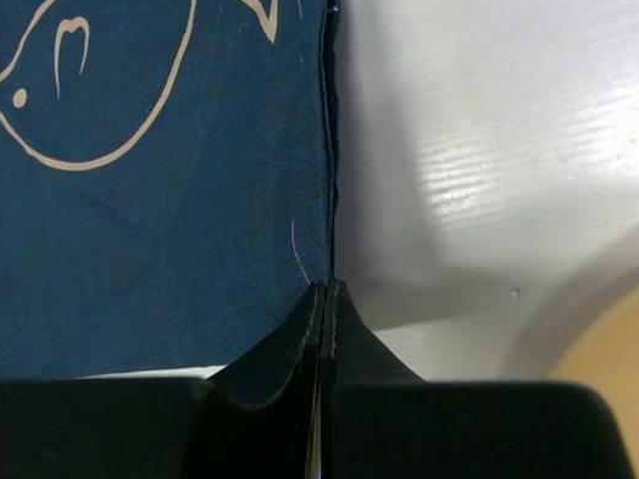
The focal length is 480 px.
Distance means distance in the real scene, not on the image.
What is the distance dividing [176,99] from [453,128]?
13.1cm

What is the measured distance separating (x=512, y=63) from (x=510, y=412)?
0.153m

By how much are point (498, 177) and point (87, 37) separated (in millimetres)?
221

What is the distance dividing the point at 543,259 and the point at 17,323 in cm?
30.6

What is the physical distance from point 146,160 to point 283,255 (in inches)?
3.63

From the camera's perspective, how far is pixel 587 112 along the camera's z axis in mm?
147

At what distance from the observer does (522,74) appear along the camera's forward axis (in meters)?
0.156

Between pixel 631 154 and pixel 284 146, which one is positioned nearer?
pixel 631 154

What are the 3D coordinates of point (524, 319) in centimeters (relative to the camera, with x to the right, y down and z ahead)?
(7.1, 2.8, 16.3)

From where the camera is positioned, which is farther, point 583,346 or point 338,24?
point 338,24

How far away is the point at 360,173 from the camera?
0.189 metres

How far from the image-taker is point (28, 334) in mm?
304

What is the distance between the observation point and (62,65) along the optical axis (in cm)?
26.7

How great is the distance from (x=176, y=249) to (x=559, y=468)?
22.2 centimetres

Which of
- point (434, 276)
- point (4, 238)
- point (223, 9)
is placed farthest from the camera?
point (4, 238)

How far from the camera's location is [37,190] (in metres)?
0.289

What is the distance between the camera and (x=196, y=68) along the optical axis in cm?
21.9

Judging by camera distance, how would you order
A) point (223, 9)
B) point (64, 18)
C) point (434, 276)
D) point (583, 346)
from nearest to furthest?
point (583, 346)
point (434, 276)
point (223, 9)
point (64, 18)

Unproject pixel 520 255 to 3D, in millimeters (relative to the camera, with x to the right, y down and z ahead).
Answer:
(69, 5, 162)

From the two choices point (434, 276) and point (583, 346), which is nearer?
point (583, 346)

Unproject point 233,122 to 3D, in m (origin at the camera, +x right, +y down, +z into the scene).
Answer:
(-0.037, -0.051, 0.210)

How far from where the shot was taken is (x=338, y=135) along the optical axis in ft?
0.629

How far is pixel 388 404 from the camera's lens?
33 millimetres
